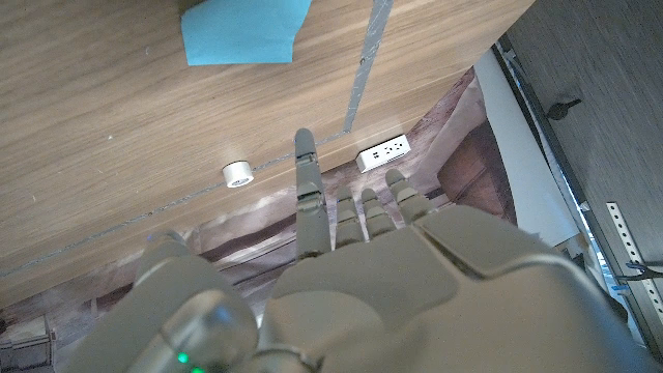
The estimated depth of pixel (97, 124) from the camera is 0.175m.
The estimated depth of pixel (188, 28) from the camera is 0.134m.
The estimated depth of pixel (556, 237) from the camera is 1.361m.
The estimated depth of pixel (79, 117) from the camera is 0.162m.
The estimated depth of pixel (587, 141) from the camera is 1.194m.
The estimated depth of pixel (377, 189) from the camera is 0.694m.
